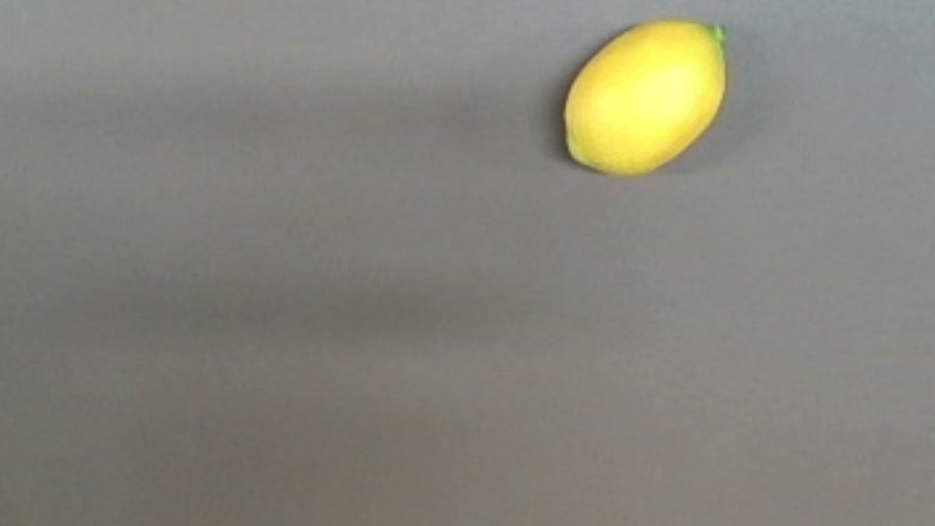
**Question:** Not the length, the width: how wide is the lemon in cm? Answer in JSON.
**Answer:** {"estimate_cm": 7.0}

